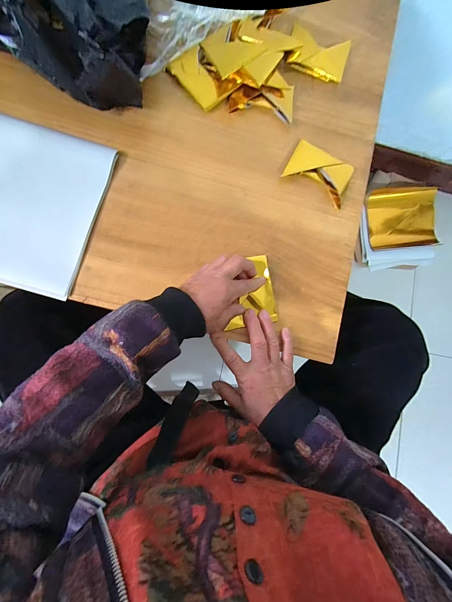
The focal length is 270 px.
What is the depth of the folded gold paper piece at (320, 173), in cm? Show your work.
Edges: (290, 157), (346, 188)
Actual span: about 9.8 cm
Span in pixels = sqrt((346 - 290)^2 + (188 - 157)^2) = 64 px
Depth = focal length * actual span / span in pixels = 270 * 9.8 / 64 = 41.3 cm
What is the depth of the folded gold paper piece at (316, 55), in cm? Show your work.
Edges: (291, 35), (349, 55)
Actual span: about 9.7 cm
Span in pixels = sqrt((349 - 291)^2 + (55 - 35)^2) = 61 px
Depth = focal length * actual span / span in pixels = 270 * 9.7 / 61 = 42.9 cm
